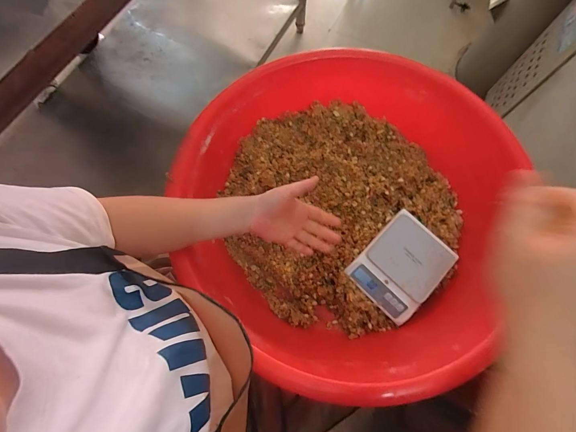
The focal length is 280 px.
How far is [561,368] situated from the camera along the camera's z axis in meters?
0.19

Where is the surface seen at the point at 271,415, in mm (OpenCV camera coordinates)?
(-26, 324, 456)

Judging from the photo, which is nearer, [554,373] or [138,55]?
[554,373]

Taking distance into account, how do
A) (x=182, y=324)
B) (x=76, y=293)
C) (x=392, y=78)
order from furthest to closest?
1. (x=392, y=78)
2. (x=182, y=324)
3. (x=76, y=293)

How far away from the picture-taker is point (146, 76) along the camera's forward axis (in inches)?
49.65

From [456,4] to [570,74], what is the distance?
1.12 meters

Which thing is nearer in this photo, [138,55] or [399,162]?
[399,162]

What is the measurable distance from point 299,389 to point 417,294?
0.945 feet

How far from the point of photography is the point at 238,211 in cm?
44.1

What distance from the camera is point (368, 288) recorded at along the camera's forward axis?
1.861 feet

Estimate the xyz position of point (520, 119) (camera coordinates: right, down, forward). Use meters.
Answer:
(0.627, -0.260, 0.758)

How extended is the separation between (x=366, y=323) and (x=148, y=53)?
4.612 ft

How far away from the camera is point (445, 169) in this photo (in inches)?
26.81

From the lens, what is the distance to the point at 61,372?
17.8cm

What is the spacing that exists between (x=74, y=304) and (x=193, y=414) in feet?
0.42

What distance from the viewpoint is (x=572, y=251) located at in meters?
0.19

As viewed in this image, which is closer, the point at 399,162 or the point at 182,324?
the point at 182,324

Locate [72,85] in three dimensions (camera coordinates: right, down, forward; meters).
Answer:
(-1.015, -0.615, 1.323)

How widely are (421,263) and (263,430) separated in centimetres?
40.4

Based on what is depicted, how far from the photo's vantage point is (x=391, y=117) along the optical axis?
0.66 meters

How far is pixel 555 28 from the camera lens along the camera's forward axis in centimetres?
80.4

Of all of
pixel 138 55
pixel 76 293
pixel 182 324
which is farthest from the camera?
pixel 138 55

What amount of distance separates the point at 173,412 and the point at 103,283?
12.7cm
